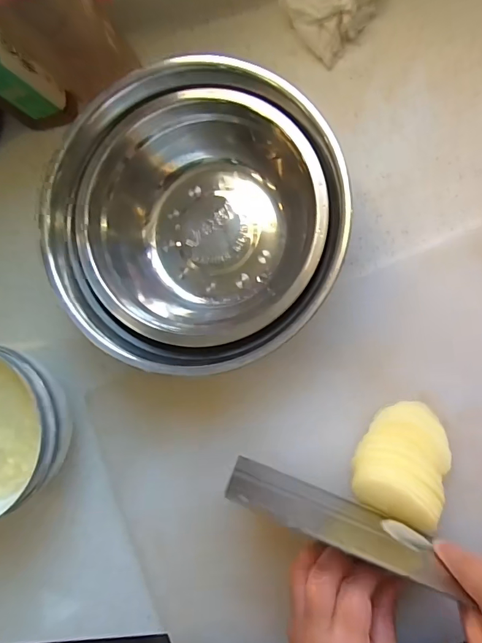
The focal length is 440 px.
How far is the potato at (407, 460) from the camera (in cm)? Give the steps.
Edges: (421, 402), (421, 533)
True size ≈ 10.9 cm
Size in pixels = 533 − 402 = 131 px
Depth = focal length × true size / size in pixels = 440 × 10.9 / 131 = 36.6 cm
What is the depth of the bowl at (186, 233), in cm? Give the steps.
Edges: (201, 88), (201, 348)
True size ≈ 22.8 cm
Size in pixels = 348 − 88 = 260 px
Depth = focal length × true size / size in pixels = 440 × 22.8 / 260 = 38.6 cm
